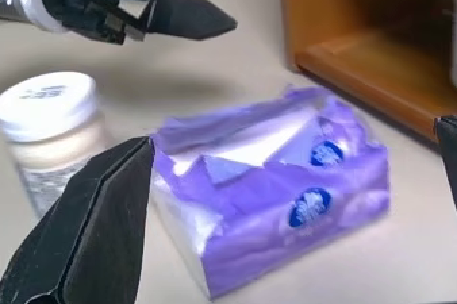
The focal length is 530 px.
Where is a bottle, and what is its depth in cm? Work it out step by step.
Pixel: (50, 119)
Opposite edges: (14, 157), (101, 117)
Apparent span = √((101 − 14)² + (157 − 117)²) = 96 px
True span ≈ 5.1 cm
Distance from the camera = focal length × true span / apparent span = 530 × 5.1 / 96 = 28.2 cm
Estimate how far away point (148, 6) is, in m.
0.373
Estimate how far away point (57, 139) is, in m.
0.279
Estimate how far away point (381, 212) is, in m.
0.296
